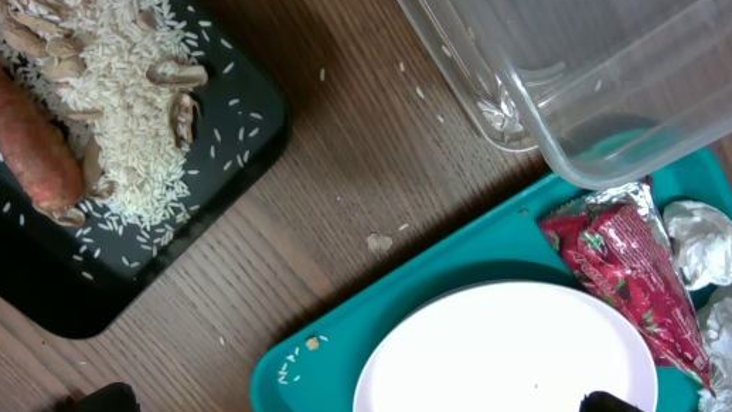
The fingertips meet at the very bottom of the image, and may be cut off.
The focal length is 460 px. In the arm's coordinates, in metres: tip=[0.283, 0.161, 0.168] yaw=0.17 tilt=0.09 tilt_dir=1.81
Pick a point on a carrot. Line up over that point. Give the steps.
Carrot: pixel (41, 162)
Where the gripper would land: (360, 192)
Offset right in the picture ≈ -0.155 m
Offset up in the picture ≈ 0.021 m
Picture right, in the arm's axes = (cos(yaw), sin(yaw)) = (cos(0.17), sin(0.17)) = (0.986, 0.169)
Picture up, in the arm's axes = (-sin(yaw), cos(yaw)) = (-0.169, 0.986)
Move = offset right * picture right + offset up * picture up = -0.155 * (0.986, 0.169) + 0.021 * (-0.169, 0.986) = (-0.156, -0.005) m
Goal = tip + move = (0.283, 0.161) + (-0.156, -0.005) = (0.127, 0.156) m
Distance to move = sqrt((-0.156)^2 + (-0.005)^2) = 0.156 m
Lined up before the move (within 0.02 m)? 0.156 >= 0.02, so no
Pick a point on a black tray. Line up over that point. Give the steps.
Black tray: pixel (16, 256)
Where the gripper would land: (360, 192)
Offset right in the picture ≈ -0.198 m
Offset up in the picture ≈ -0.038 m
Picture right, in the arm's axes = (cos(yaw), sin(yaw)) = (cos(0.17), sin(0.17)) = (0.986, 0.169)
Picture up, in the arm's axes = (-sin(yaw), cos(yaw)) = (-0.169, 0.986)
Move = offset right * picture right + offset up * picture up = -0.198 * (0.986, 0.169) + (-0.038) * (-0.169, 0.986) = (-0.189, -0.071) m
Goal = tip + move = (0.283, 0.161) + (-0.189, -0.071) = (0.094, 0.090) m
Distance to move = sqrt((-0.189)^2 + (-0.071)^2) = 0.202 m
Lined up before the move (within 0.02 m)? 0.202 >= 0.02, so no
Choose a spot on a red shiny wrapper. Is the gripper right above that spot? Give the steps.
Red shiny wrapper: pixel (618, 259)
Where the gripper would land: (360, 192)
Offset right in the picture ≈ 0.135 m
Offset up in the picture ≈ -0.026 m
Picture right, in the arm's axes = (cos(yaw), sin(yaw)) = (cos(0.17), sin(0.17)) = (0.986, 0.169)
Picture up, in the arm's axes = (-sin(yaw), cos(yaw)) = (-0.169, 0.986)
Move = offset right * picture right + offset up * picture up = 0.135 * (0.986, 0.169) + (-0.026) * (-0.169, 0.986) = (0.138, -0.003) m
Goal = tip + move = (0.283, 0.161) + (0.138, -0.003) = (0.421, 0.158) m
Distance to move = sqrt(0.138^2 + (-0.003)^2) = 0.138 m
Lined up (within 0.02 m)? 0.138 >= 0.02, so no
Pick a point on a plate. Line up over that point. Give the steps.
Plate: pixel (486, 367)
Where the gripper would land: (360, 192)
Offset right in the picture ≈ 0.081 m
Offset up in the picture ≈ -0.111 m
Picture right, in the arm's axes = (cos(yaw), sin(yaw)) = (cos(0.17), sin(0.17)) = (0.986, 0.169)
Picture up, in the arm's axes = (-sin(yaw), cos(yaw)) = (-0.169, 0.986)
Move = offset right * picture right + offset up * picture up = 0.081 * (0.986, 0.169) + (-0.111) * (-0.169, 0.986) = (0.099, -0.096) m
Goal = tip + move = (0.283, 0.161) + (0.099, -0.096) = (0.382, 0.065) m
Distance to move = sqrt(0.099^2 + (-0.096)^2) = 0.138 m
Lined up before the move (within 0.02 m)? 0.138 >= 0.02, so no
